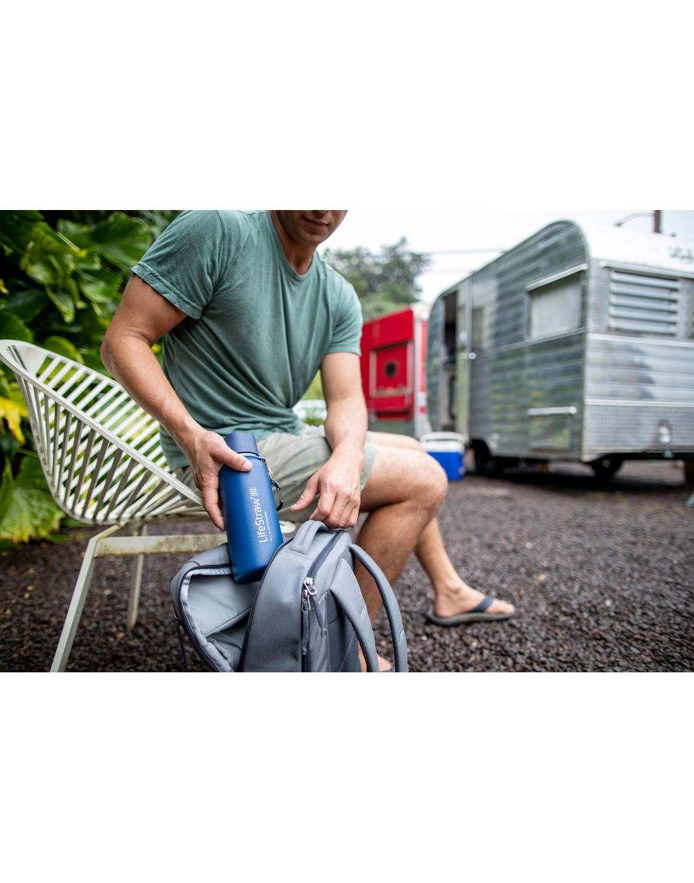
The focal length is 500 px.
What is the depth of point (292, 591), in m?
0.83
